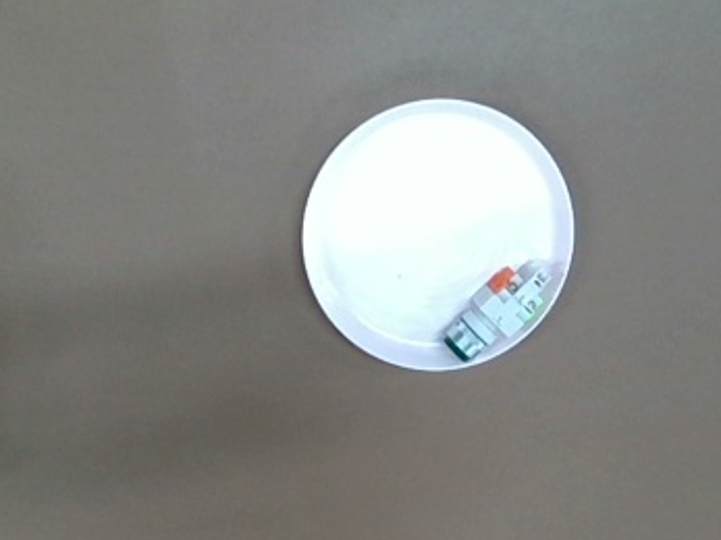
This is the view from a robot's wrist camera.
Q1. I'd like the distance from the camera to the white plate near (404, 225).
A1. About 565 millimetres from the camera.

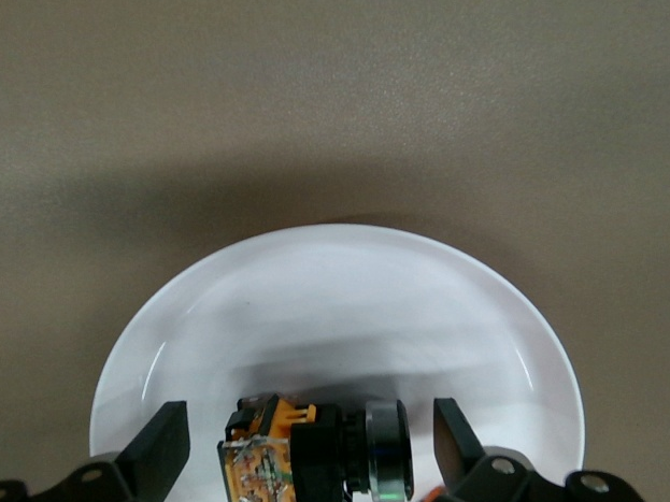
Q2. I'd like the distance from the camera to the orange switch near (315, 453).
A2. About 146 millimetres from the camera.

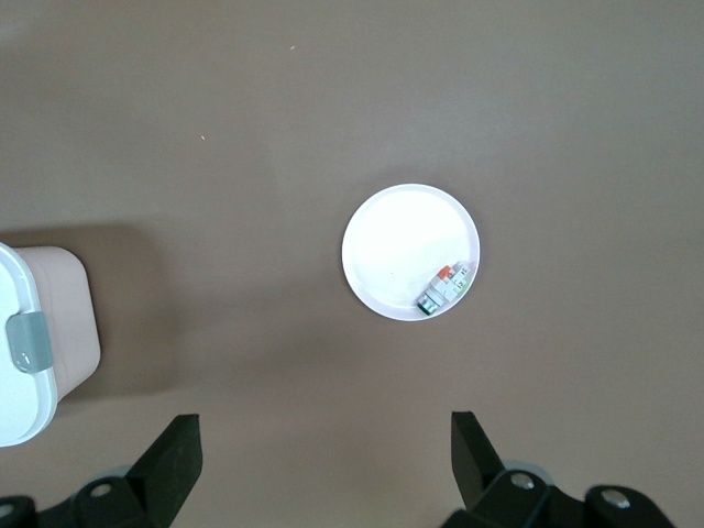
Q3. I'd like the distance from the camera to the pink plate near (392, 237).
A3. About 584 millimetres from the camera.

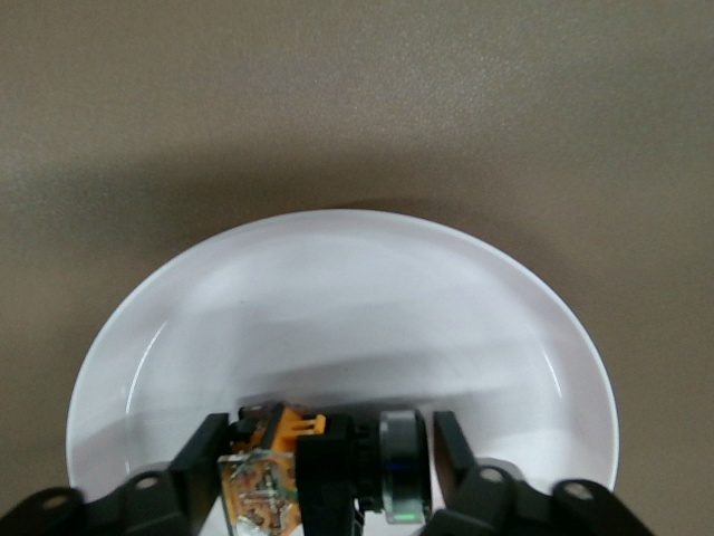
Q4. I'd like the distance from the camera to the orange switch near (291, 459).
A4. About 137 millimetres from the camera.

